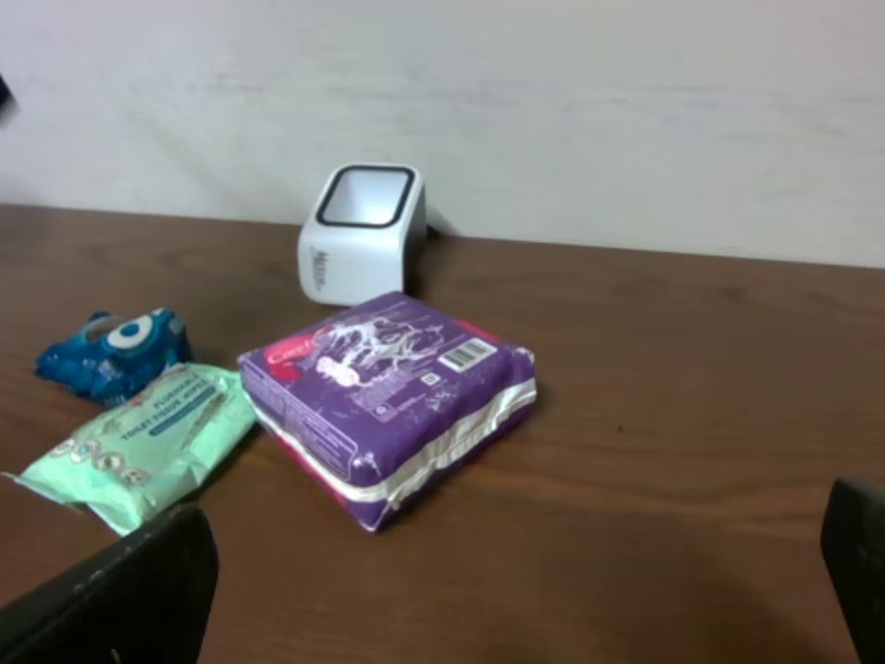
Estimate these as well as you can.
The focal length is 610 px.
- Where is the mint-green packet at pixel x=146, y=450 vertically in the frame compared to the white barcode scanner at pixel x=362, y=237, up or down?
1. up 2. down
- 2
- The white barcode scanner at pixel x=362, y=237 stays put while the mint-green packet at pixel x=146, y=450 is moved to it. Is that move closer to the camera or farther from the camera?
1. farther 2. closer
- 1
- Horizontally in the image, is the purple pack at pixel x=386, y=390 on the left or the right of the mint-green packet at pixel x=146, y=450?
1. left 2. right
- 2
